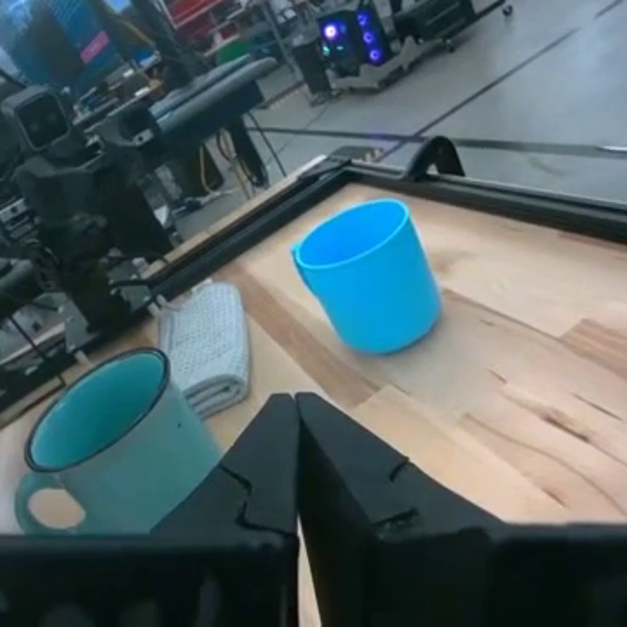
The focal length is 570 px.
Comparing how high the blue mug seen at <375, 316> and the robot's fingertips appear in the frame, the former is higher.
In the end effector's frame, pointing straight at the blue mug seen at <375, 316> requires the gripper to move down.
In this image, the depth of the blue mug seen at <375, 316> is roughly 40.0 cm.
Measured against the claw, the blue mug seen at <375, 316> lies right.
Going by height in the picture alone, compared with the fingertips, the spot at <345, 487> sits lower.
